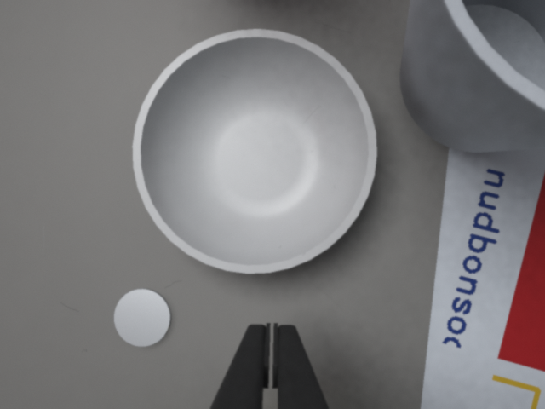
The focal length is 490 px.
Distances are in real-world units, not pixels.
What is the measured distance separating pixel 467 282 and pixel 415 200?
1.54 inches

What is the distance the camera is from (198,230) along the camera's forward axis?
193mm

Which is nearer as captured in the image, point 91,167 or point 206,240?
point 206,240

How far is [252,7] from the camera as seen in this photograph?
8.25 inches

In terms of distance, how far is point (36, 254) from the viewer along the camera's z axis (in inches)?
8.39

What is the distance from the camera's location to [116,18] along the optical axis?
21.4 cm

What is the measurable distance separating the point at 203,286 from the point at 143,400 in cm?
5.3

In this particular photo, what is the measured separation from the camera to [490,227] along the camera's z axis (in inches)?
7.79

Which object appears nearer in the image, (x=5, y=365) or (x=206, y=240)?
(x=206, y=240)

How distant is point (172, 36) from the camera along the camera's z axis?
212mm

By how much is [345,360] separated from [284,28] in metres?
0.140

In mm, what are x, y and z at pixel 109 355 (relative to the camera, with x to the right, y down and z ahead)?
(-68, 63, 209)

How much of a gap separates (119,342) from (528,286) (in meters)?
0.170

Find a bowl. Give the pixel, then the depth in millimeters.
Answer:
[255,151], 203 millimeters

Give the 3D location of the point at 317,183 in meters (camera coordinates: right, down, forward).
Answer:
(0.018, -0.008, 0.199)

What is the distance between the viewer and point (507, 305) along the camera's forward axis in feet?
0.644

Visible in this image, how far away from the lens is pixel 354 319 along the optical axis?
0.658 feet

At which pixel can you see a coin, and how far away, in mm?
(142, 317), 206 mm
